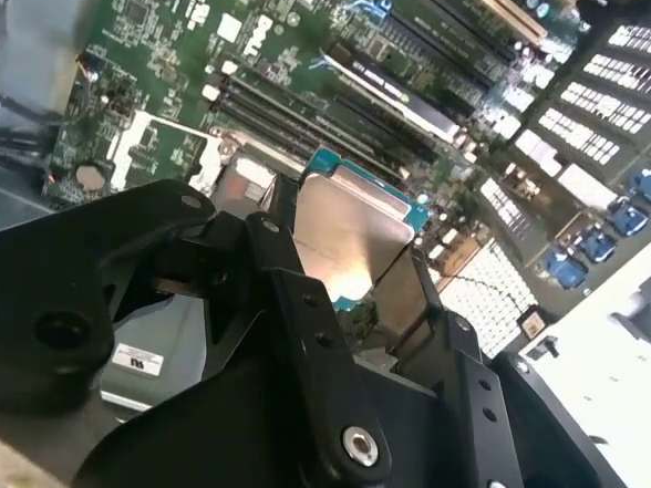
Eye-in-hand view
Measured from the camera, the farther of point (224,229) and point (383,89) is point (383,89).
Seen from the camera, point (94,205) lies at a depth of 0.089 meters.
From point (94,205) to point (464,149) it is 0.222 meters.
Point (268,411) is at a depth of 0.071 meters.
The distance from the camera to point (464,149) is 0.262 meters.
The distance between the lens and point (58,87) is 0.312 meters.
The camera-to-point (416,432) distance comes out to 0.077 meters.
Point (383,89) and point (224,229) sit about 0.161 meters from each other.
